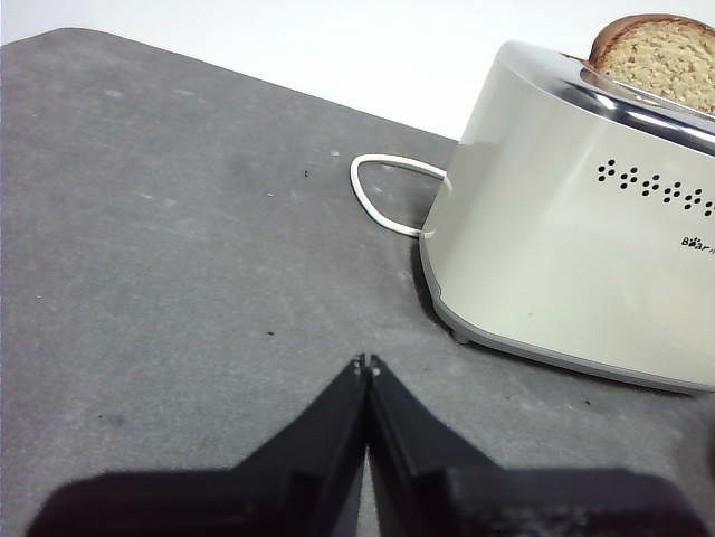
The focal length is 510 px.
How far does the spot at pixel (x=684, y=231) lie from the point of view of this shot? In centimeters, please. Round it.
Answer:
29cm
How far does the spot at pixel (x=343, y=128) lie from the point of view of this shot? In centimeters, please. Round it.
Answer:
67cm
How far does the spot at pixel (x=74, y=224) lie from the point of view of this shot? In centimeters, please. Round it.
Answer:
34cm
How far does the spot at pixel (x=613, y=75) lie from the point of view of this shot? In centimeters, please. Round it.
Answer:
34cm
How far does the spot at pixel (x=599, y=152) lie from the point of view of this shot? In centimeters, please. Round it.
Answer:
27cm
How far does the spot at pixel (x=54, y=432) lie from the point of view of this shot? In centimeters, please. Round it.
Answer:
22cm
